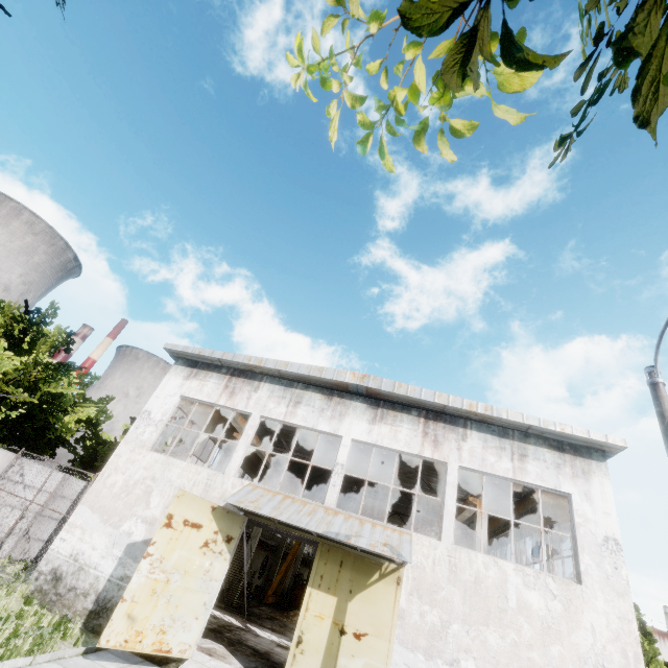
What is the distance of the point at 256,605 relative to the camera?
23.3 meters

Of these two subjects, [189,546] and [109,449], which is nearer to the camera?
[189,546]

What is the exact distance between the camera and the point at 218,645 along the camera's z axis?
39.7 feet

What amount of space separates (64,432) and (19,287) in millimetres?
70852

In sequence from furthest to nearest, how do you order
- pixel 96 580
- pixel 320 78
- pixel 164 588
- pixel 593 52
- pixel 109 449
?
1. pixel 109 449
2. pixel 96 580
3. pixel 164 588
4. pixel 320 78
5. pixel 593 52

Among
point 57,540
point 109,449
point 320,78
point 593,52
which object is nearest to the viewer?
point 593,52

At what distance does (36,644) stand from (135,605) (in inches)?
80.6

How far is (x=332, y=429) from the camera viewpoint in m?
13.7

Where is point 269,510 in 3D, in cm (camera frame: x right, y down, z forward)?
(-208, 573, 1081)

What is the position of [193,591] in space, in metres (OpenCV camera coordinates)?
(-4.31, 7.90, 10.25)

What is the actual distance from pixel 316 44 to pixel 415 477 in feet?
75.6

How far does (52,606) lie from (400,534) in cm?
1160

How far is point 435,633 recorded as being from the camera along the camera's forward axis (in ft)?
31.8

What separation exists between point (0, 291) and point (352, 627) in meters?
85.8

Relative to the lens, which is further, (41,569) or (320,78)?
(41,569)

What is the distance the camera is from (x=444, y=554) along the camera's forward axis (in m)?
10.8

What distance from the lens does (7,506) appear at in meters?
14.5

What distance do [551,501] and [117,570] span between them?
57.0 ft

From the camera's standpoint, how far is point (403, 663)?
936 centimetres

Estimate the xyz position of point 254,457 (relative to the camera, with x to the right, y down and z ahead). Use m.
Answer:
(-6.46, 10.01, 27.03)

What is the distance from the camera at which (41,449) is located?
17.7 m

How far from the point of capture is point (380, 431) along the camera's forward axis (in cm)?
1348

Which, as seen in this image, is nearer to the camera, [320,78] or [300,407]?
[320,78]
